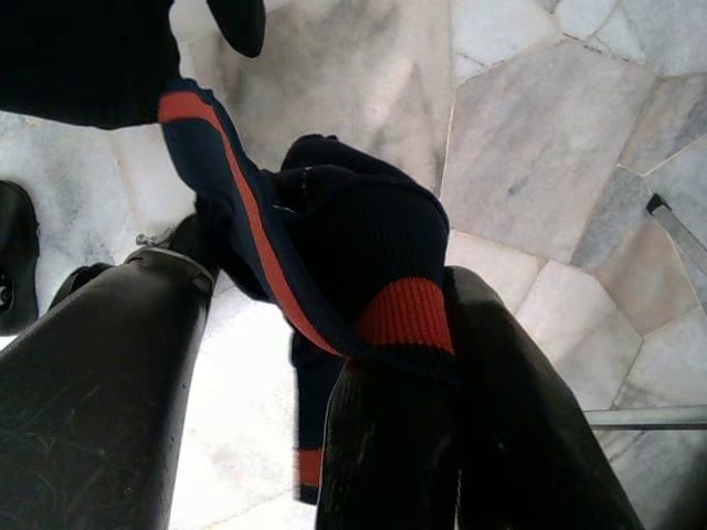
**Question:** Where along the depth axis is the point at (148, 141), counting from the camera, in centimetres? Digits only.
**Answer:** 57

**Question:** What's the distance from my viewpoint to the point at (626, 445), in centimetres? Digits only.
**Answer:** 80

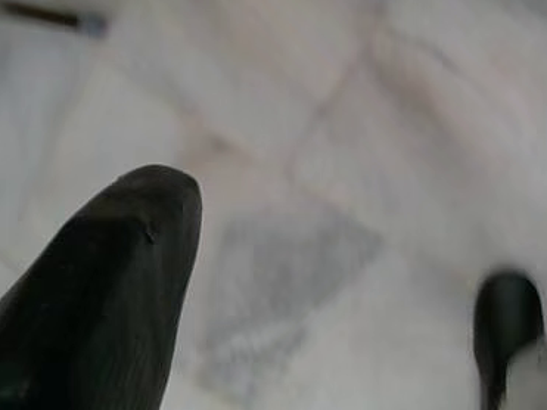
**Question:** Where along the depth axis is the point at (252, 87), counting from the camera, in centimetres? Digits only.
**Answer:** 67

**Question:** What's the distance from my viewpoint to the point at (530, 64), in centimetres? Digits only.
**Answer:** 61

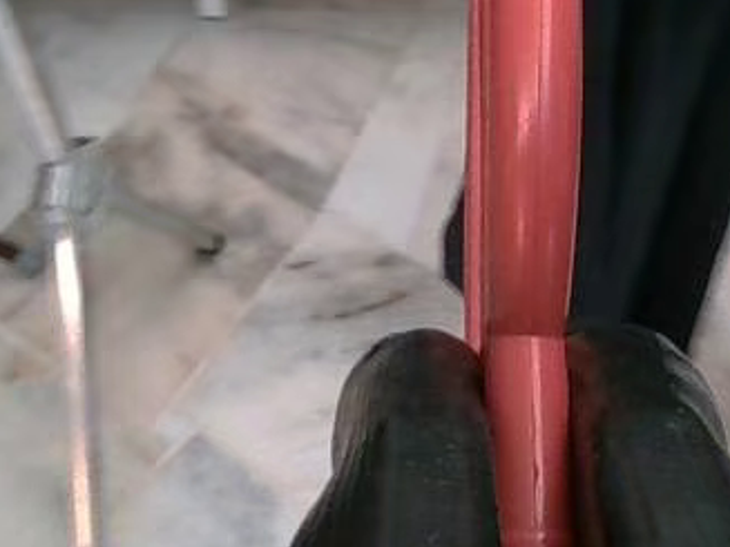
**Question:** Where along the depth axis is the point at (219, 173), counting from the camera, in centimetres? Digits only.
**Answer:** 113

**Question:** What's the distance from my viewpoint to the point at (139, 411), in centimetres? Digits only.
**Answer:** 91

